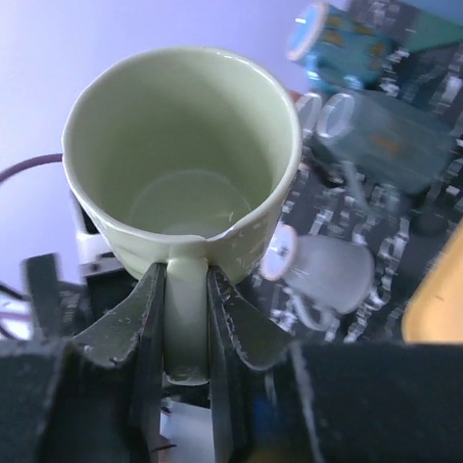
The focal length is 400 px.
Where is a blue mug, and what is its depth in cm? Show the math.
Position in the image: (342, 53)
Opposite edges: (294, 29), (379, 78)
Size in the image = √((379 - 294)² + (78 - 29)²) = 98 px
True size ≈ 13.8 cm
Distance = focal length × true size / size in the image = 400 × 13.8 / 98 = 56.3 cm
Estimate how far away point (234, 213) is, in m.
0.201
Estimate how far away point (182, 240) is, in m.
0.127
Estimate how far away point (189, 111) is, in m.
0.181
